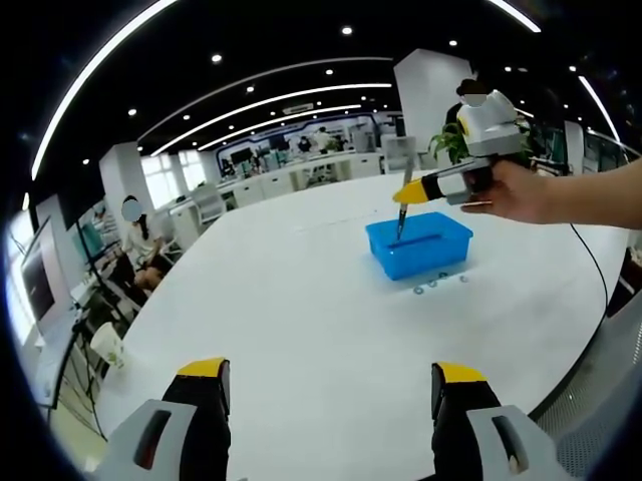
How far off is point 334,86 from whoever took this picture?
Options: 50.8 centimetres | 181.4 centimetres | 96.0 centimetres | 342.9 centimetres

342.9 centimetres

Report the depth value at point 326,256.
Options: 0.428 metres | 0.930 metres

0.428 metres

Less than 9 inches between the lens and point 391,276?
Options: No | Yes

No

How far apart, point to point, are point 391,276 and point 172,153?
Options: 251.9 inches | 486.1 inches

251.9 inches

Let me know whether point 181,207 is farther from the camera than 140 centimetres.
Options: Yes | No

Yes

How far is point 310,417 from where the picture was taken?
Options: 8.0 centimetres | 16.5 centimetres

16.5 centimetres

